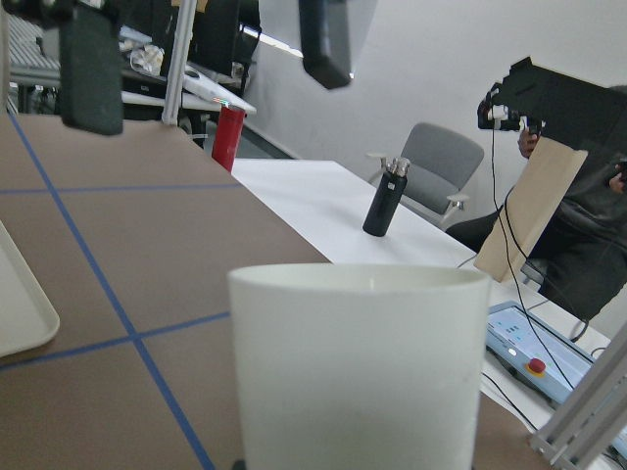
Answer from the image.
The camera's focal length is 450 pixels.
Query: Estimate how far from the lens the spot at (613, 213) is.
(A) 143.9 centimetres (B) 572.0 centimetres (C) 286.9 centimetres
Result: (A) 143.9 centimetres
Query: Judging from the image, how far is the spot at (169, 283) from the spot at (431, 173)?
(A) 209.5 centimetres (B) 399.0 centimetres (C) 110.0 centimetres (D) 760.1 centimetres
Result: (A) 209.5 centimetres
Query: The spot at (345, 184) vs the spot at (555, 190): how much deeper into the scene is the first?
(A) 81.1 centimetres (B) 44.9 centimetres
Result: (B) 44.9 centimetres
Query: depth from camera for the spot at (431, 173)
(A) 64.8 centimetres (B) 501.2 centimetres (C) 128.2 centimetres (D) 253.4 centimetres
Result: (D) 253.4 centimetres
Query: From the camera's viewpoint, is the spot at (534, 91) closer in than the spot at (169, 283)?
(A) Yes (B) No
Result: (B) No
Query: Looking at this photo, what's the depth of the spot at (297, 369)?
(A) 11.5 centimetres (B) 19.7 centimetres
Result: (A) 11.5 centimetres
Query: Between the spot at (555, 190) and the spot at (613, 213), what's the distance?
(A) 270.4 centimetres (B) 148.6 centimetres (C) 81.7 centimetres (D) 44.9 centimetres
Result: (D) 44.9 centimetres
